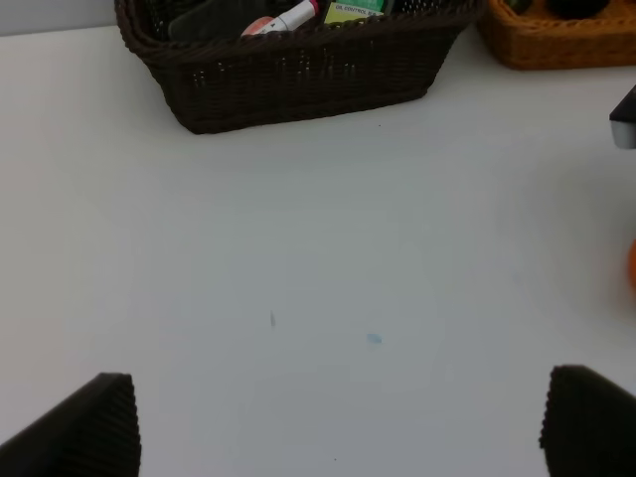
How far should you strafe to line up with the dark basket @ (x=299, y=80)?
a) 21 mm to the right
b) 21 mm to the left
b
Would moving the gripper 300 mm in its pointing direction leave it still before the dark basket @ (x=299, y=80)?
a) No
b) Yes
b
